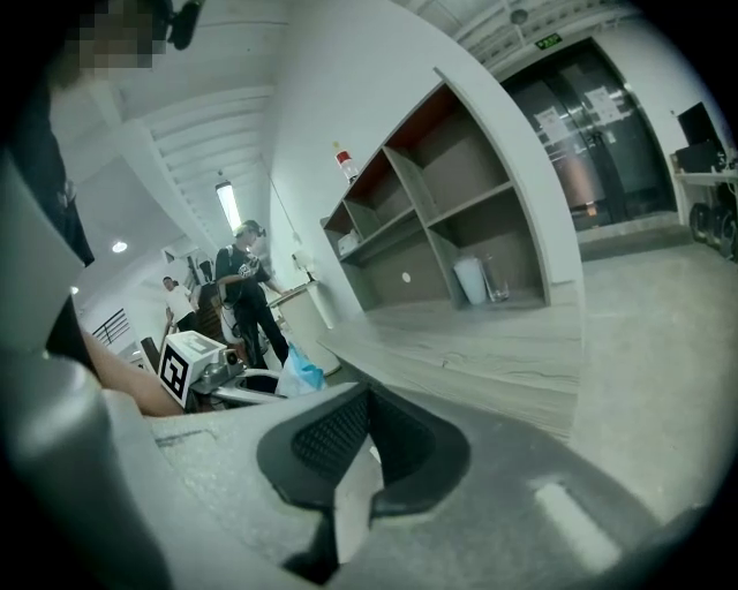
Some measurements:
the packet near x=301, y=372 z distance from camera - 17.2 centimetres
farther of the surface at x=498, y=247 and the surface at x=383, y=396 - The surface at x=498, y=247
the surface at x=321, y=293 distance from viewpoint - 194.5 centimetres
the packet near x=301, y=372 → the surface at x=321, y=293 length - 184.5 centimetres
